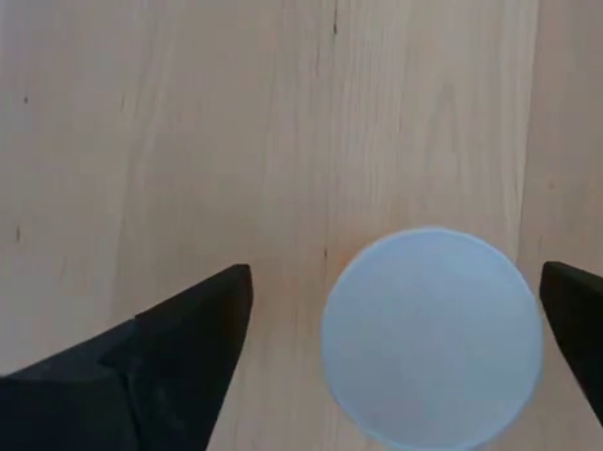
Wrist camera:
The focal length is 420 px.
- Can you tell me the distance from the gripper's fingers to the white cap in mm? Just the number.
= 28
